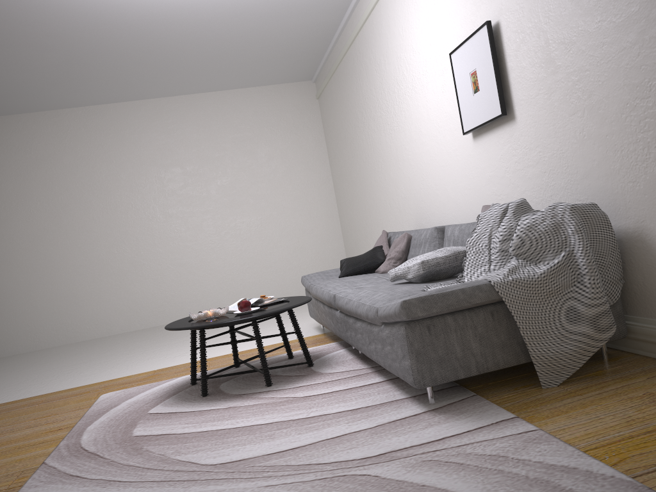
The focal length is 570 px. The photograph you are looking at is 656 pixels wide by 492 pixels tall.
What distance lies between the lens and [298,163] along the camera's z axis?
28.1 ft

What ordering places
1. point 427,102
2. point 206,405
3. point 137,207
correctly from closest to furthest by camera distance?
point 206,405 < point 427,102 < point 137,207

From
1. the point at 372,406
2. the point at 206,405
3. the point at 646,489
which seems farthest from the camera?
the point at 206,405

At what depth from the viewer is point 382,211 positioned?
21.1 feet

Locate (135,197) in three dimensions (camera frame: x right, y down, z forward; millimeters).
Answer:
(-3054, -695, 8053)

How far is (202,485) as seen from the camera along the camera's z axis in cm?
204

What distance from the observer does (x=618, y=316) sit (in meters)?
2.63

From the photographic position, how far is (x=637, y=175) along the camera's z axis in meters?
2.53

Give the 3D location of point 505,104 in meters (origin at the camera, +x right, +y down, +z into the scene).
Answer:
(0.95, -0.87, 3.48)

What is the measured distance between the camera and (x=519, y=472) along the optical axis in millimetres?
1709

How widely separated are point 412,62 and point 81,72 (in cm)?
411

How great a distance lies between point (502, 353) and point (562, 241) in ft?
1.91

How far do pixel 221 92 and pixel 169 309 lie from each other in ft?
10.7

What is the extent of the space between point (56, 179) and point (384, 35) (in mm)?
5136

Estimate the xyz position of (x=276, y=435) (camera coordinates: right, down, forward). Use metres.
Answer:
(-0.32, 0.81, 2.44)

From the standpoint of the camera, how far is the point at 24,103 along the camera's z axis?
24.1 ft

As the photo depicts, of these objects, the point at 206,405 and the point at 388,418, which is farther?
the point at 206,405

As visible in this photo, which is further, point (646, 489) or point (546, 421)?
point (546, 421)

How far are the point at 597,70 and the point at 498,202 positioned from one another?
50.0 inches

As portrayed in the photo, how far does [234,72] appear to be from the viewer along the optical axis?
7617 millimetres

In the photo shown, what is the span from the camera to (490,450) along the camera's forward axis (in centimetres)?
191

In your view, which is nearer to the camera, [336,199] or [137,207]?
[137,207]

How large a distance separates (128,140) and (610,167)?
23.0 ft
